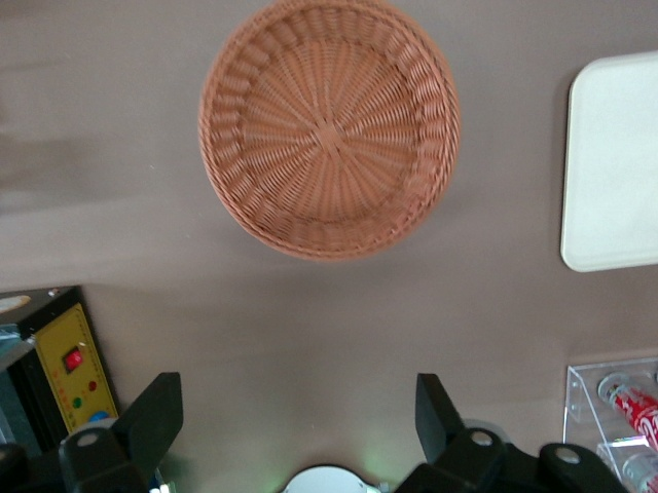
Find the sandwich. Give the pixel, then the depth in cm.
There isn't a sandwich in this view.
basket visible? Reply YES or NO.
YES
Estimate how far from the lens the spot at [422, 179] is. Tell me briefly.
Estimated at 48.0 cm.
